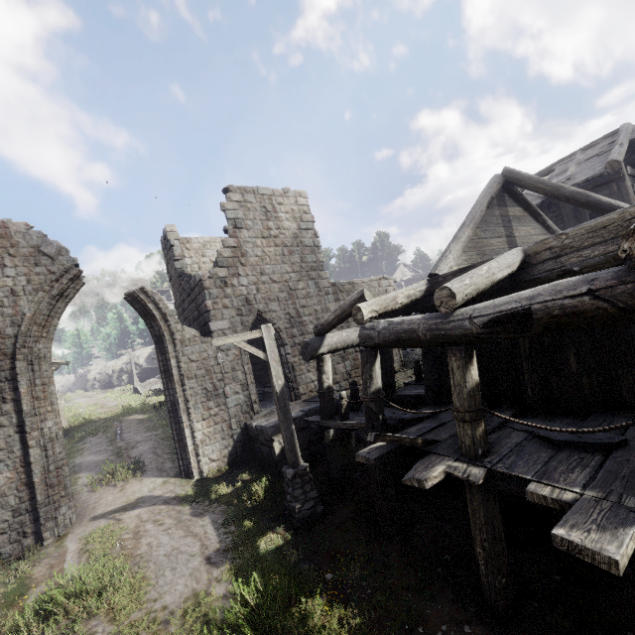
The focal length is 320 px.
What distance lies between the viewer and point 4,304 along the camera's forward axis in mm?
9133

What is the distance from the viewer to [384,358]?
32.8 feet

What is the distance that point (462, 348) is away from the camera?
4.71 metres

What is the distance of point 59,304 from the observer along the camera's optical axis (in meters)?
9.90

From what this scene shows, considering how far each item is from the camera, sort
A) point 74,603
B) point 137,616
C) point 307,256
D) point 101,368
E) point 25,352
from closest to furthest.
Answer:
point 137,616 → point 74,603 → point 25,352 → point 307,256 → point 101,368

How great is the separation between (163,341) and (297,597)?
870 cm

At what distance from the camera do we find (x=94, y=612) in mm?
5680

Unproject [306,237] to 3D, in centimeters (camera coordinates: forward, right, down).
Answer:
(1537, -55, -387)

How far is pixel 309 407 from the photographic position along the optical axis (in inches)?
445

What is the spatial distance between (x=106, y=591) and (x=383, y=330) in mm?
7071

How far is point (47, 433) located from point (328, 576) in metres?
8.62

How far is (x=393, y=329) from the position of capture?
5836mm

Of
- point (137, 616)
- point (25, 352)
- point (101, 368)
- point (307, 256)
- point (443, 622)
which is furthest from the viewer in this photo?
point (101, 368)

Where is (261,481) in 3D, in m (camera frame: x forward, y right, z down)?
(9.17, -1.62, 4.74)

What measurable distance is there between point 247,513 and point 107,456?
9.96 meters

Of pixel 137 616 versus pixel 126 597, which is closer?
pixel 137 616

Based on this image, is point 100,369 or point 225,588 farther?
point 100,369

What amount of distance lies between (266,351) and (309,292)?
23.7ft

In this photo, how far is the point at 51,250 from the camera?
9883mm

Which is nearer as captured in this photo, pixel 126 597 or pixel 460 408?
pixel 460 408

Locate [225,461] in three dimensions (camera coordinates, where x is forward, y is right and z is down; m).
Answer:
(11.45, -3.31, 5.21)

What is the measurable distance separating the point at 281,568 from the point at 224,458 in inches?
238

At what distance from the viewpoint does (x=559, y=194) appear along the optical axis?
9805mm
